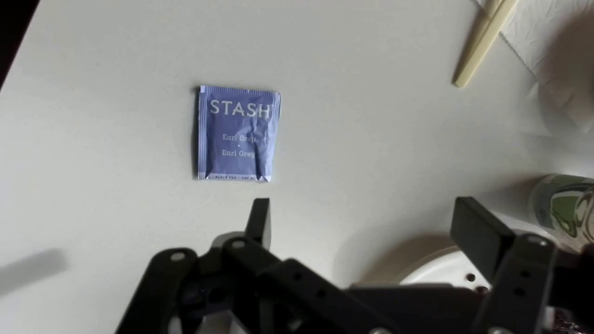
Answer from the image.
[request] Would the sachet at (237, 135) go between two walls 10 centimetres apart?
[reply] yes
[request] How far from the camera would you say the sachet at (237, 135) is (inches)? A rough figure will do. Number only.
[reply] 11
